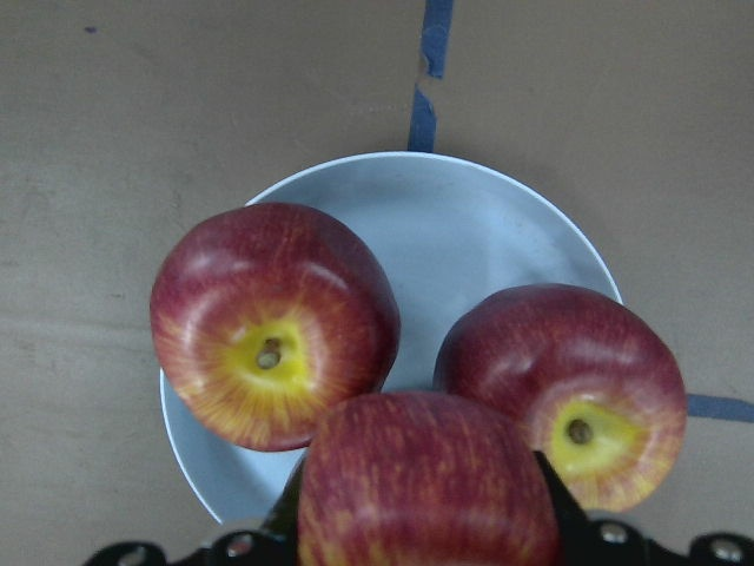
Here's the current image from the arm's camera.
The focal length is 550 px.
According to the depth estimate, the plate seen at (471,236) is 8 in from the camera.
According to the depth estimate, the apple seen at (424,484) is 4 in from the camera.
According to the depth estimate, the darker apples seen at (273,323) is 6 in from the camera.
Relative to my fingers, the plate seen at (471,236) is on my right.
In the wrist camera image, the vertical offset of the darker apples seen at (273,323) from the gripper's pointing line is 2 in up.
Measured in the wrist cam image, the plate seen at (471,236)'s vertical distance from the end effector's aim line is 3 in up.
